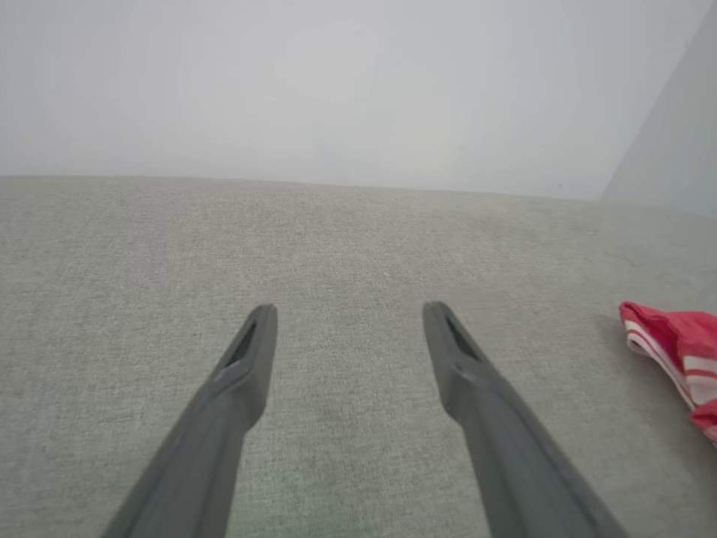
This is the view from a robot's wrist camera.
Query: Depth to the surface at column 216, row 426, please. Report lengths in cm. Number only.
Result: 7.0
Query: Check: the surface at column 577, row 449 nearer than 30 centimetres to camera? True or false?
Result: True
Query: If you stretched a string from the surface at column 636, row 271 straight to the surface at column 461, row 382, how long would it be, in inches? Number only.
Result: 12.7
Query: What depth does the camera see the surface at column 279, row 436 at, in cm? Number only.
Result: 16.1
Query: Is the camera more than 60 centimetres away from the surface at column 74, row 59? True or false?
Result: False
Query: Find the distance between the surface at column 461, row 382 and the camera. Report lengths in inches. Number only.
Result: 3.1
